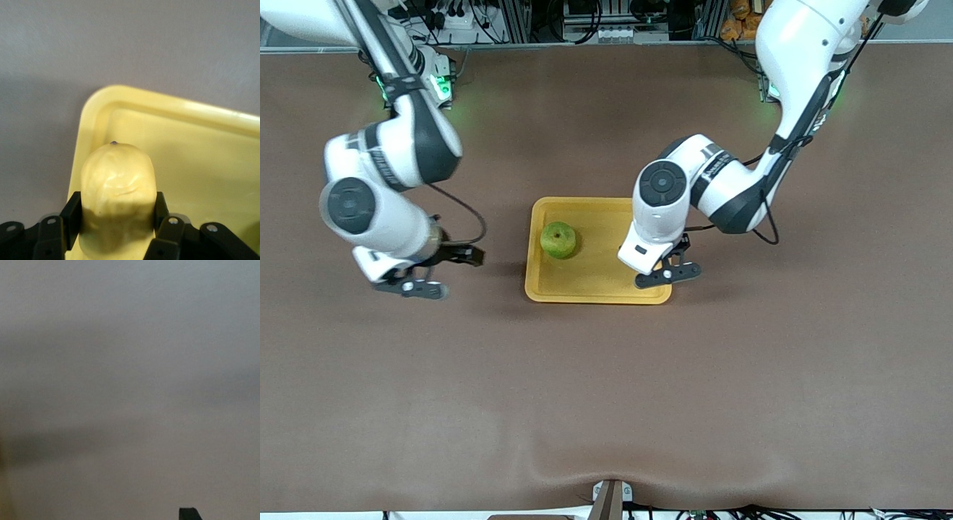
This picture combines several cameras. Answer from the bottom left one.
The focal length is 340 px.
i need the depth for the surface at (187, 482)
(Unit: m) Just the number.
0.362
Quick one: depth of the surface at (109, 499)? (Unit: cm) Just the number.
36.0
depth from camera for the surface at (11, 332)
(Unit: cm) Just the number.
30.5
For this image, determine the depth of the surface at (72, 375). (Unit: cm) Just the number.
32.0
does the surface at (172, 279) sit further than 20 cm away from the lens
yep
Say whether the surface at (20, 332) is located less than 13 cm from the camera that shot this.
nope
